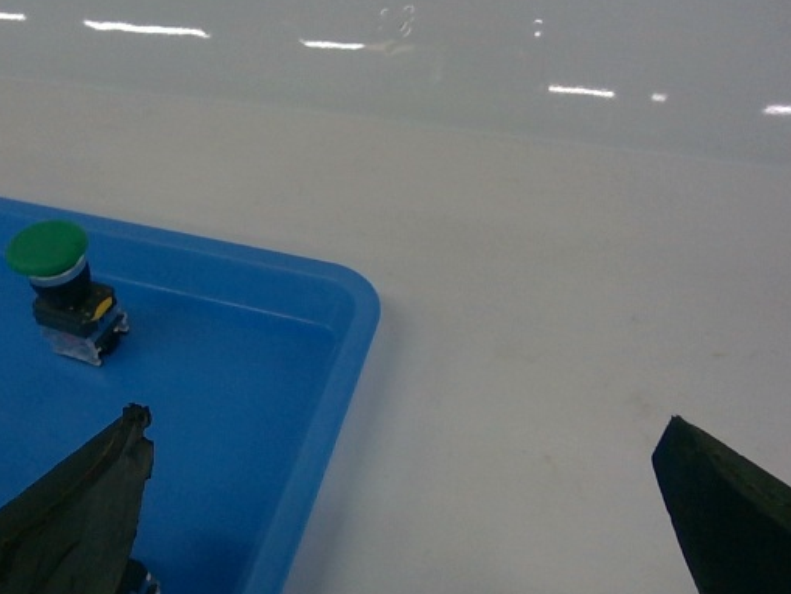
range to the green button (inches): 11.8
the green button - width (inches): 1.5
